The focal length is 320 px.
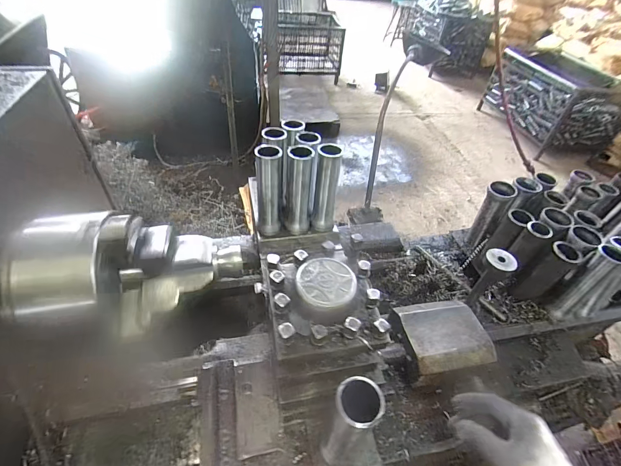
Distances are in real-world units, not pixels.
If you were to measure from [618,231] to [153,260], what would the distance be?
91.5 centimetres

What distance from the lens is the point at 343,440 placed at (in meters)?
0.462

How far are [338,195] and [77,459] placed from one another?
1.962m

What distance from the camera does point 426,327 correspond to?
0.524 meters

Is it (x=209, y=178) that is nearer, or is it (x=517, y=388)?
(x=517, y=388)

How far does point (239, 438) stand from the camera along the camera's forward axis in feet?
1.583

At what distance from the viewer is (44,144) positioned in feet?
2.210

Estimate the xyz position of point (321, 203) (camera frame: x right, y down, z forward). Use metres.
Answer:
(0.023, -0.065, 0.692)

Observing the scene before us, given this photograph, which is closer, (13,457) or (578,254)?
(13,457)

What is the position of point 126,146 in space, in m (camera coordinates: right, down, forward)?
(-0.899, -0.421, 1.562)

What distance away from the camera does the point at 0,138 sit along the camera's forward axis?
547 mm

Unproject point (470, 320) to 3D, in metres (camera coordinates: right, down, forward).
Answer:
(0.271, 0.148, 0.543)

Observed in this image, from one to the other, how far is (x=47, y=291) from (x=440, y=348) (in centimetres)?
56.5

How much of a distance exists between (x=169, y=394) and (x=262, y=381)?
15.8 centimetres

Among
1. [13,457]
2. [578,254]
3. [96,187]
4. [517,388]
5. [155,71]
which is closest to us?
[13,457]

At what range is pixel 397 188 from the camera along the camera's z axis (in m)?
2.285

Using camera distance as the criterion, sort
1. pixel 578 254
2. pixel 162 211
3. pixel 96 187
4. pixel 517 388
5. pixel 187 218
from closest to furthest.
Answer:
pixel 578 254 < pixel 517 388 < pixel 96 187 < pixel 162 211 < pixel 187 218

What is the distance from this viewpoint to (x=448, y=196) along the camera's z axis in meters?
2.343

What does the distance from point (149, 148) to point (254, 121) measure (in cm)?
79.2

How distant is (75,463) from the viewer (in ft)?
1.729

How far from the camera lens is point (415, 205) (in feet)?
7.259

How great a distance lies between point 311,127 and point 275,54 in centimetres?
72.9

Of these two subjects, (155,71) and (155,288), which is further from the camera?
(155,71)
